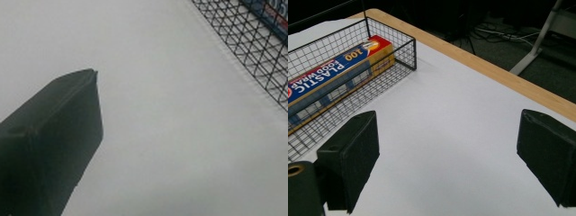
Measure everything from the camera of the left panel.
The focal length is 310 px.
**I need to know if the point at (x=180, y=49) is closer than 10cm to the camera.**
No

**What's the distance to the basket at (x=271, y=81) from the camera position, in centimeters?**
Close to 21.2cm.

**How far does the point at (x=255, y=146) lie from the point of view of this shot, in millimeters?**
The depth is 180mm.

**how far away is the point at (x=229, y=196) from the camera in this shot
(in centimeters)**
16.1cm, roughly.

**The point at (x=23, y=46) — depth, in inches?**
10.2in.

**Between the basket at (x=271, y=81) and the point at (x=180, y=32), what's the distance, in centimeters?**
About 9.1cm.

